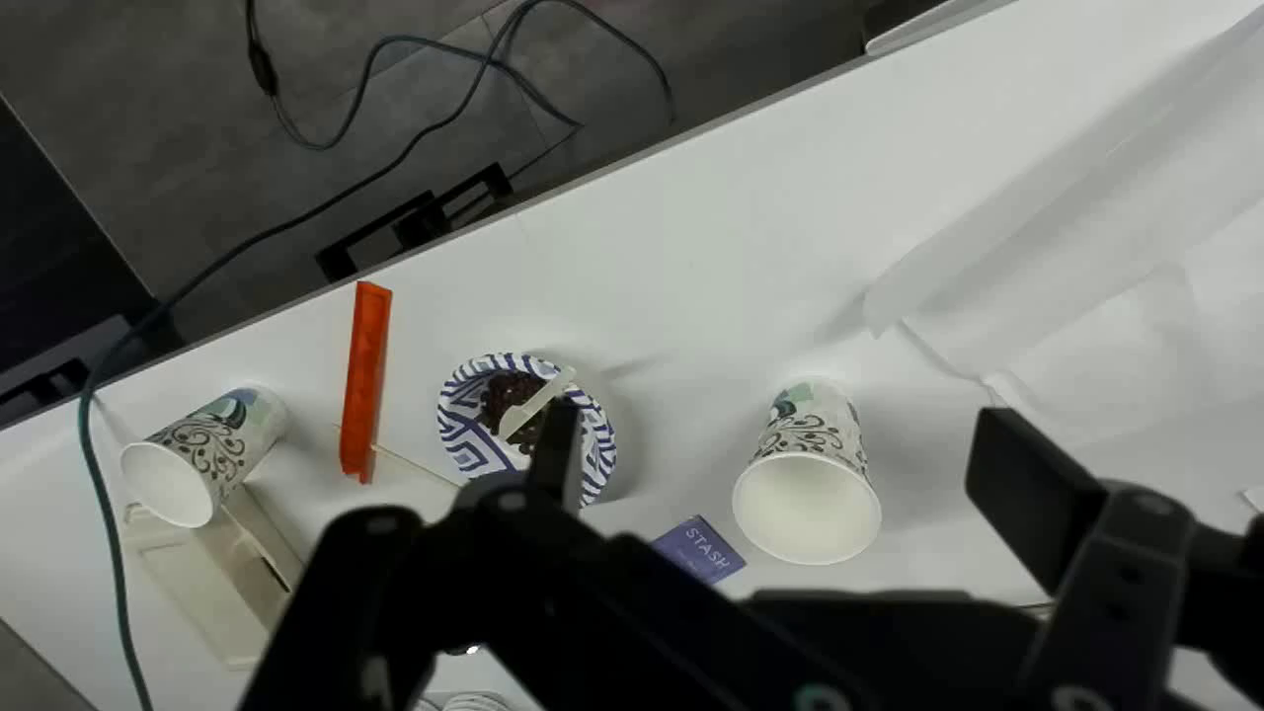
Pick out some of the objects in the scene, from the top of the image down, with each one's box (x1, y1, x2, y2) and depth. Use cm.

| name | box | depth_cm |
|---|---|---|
| white plastic bag | [865, 9, 1264, 445] | 42.8 |
| orange plastic strip | [340, 281, 392, 484] | 59.5 |
| blue patterned paper bowl | [436, 353, 617, 506] | 60.7 |
| white plastic spoon | [497, 366, 576, 441] | 57.4 |
| coffee beans | [479, 373, 548, 454] | 58.9 |
| patterned paper cup | [733, 379, 881, 565] | 47.2 |
| patterned paper cup | [120, 385, 288, 527] | 57.9 |

